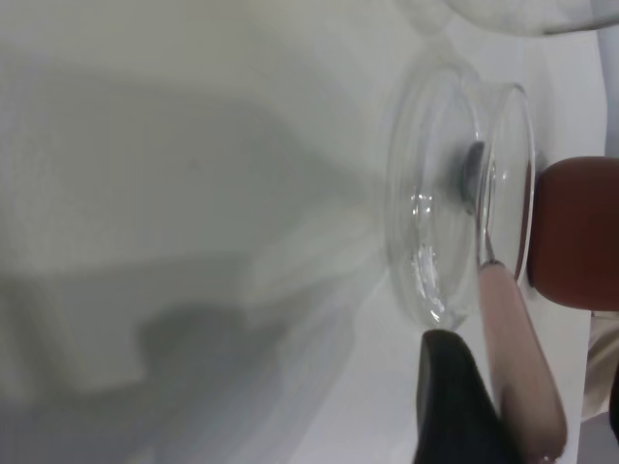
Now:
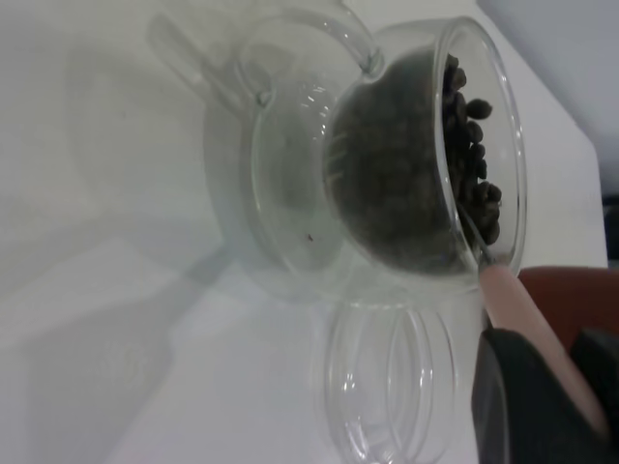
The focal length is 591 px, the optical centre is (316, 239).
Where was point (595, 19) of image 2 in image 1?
out of view
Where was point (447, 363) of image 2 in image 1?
[496, 224]
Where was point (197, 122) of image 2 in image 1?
out of view
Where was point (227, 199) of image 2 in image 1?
out of view
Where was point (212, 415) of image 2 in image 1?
[283, 91]
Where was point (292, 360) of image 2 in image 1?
[375, 94]
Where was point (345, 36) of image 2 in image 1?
out of view
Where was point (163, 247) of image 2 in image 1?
out of view
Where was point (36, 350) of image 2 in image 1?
out of view
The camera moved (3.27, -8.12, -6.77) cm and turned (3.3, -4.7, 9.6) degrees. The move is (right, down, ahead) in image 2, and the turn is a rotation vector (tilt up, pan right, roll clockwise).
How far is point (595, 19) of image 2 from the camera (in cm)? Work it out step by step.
Same point in image 1: out of view, so can't triangulate
Estimated depth ≈ 51.2 cm
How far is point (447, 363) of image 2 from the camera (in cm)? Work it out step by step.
Same point in image 1: (496, 224)
Lens distortion: small
Without the rotation = (496, 224) rotated by (-3.3, 4.7, -9.6) degrees = (548, 223)
Disparity in y = 223 − 363 = -140 px
Pixels from centre = 223 − 239 = -16 px
Depth = (focal length × move down − pixels from centre × move ahead) / disparity = (591 × (-8.12) − (-16) × (-6.77)) / (-140) = (-4798.92 − 108.32) / (-140) = -4907.24 / (-140) = 35.1 cm
